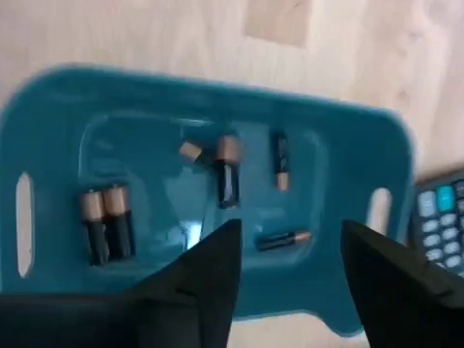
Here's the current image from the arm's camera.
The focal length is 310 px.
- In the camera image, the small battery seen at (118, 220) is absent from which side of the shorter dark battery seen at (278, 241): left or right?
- Right.
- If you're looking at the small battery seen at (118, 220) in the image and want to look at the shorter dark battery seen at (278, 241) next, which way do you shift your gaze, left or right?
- Right.
